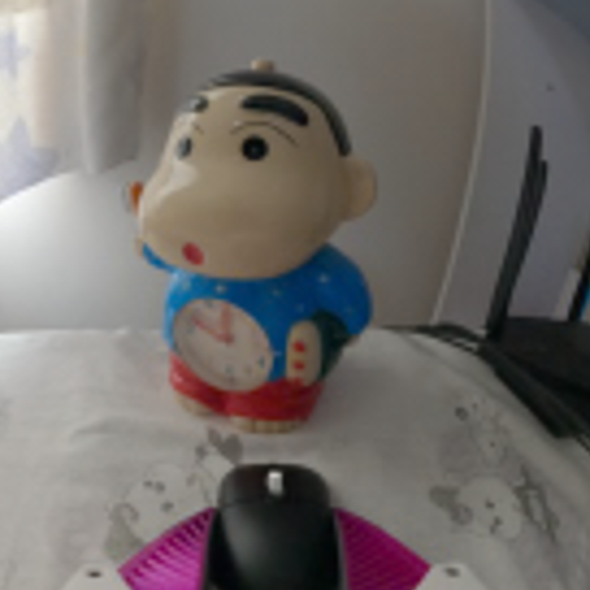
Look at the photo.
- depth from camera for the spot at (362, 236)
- 573 mm
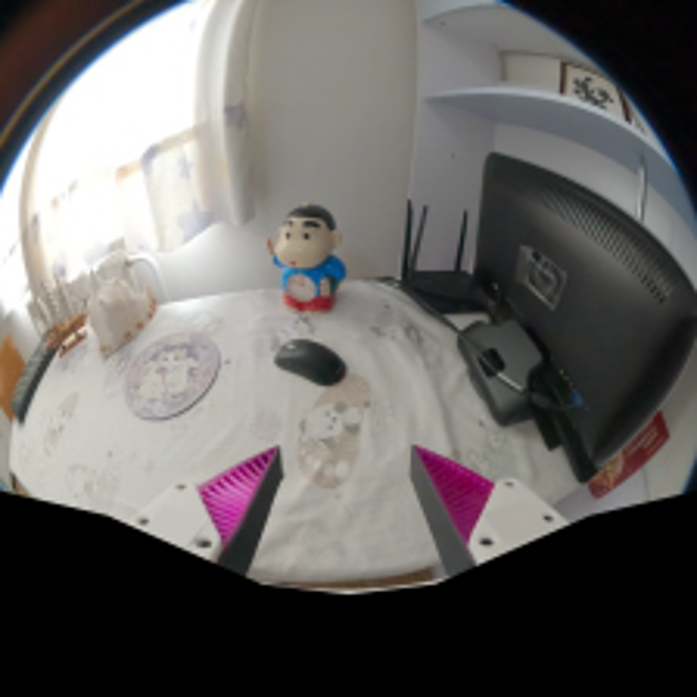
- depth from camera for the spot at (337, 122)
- 567 mm
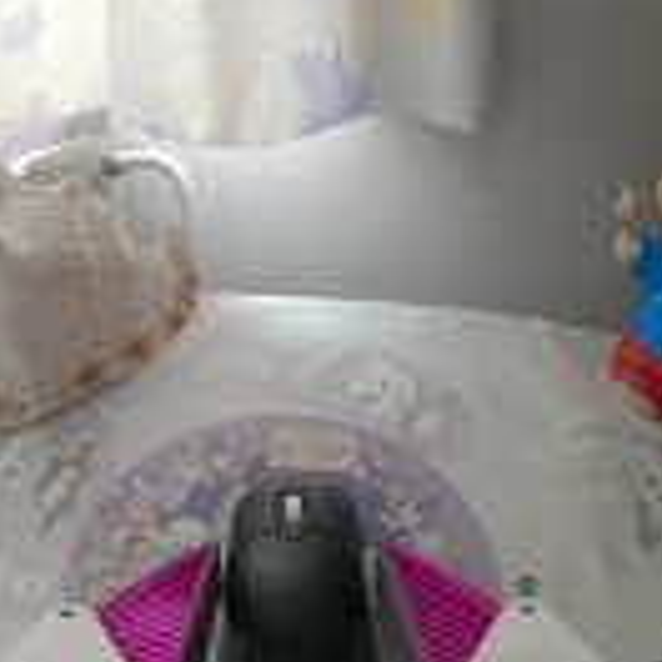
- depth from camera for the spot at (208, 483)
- 229 mm
